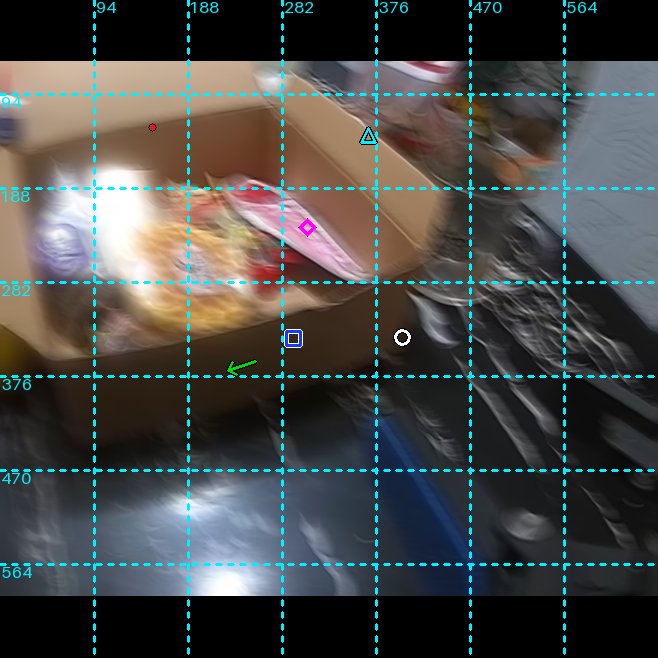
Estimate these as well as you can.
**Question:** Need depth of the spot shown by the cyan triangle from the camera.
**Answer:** 15.1 inches

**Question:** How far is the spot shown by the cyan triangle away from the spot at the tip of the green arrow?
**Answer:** 7.7 inches

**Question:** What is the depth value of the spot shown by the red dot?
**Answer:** 17.0 inches

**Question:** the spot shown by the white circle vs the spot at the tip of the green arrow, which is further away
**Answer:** The spot shown by the white circle

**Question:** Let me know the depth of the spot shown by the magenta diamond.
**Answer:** 17.3 inches

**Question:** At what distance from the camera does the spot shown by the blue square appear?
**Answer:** 12.6 inches

